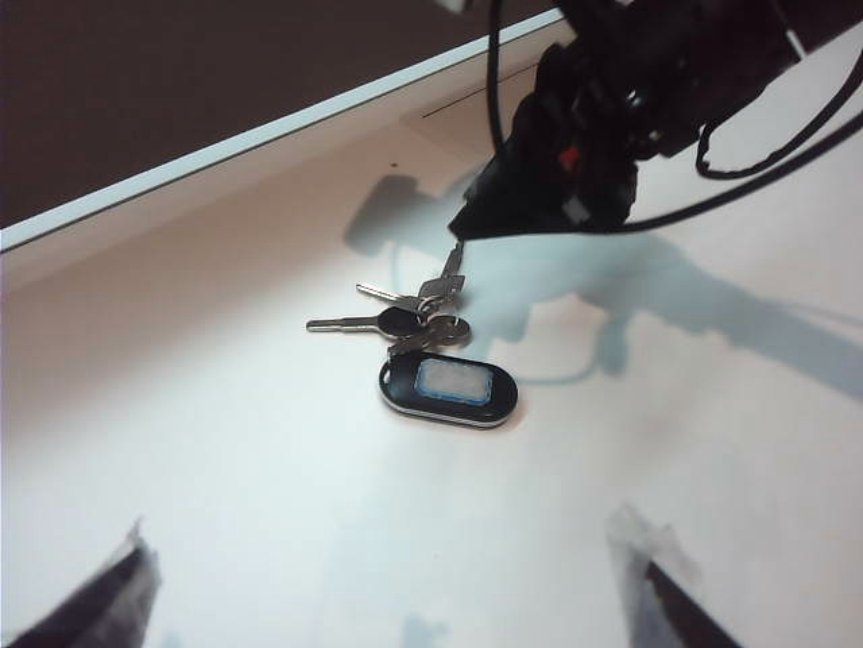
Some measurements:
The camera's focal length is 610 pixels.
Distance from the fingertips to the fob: 20.4 cm.
